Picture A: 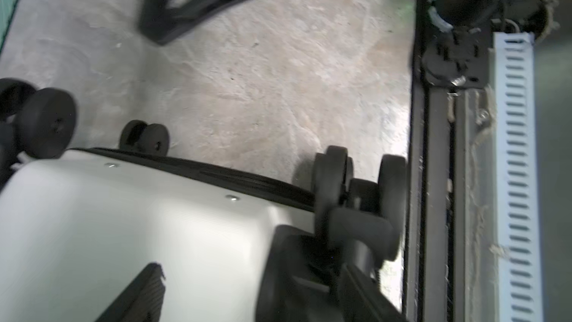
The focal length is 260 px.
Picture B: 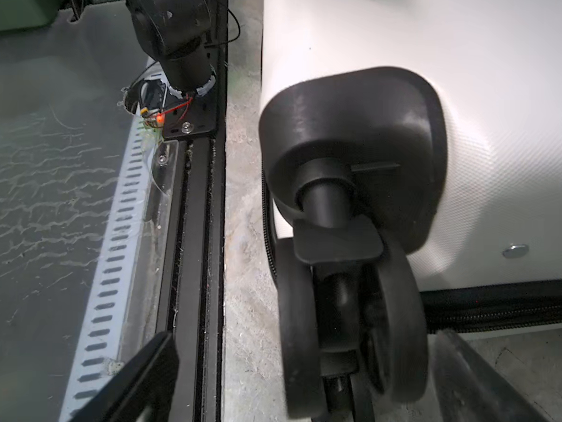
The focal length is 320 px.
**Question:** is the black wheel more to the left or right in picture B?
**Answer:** Right.

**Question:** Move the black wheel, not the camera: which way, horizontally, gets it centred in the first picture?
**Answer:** Right.

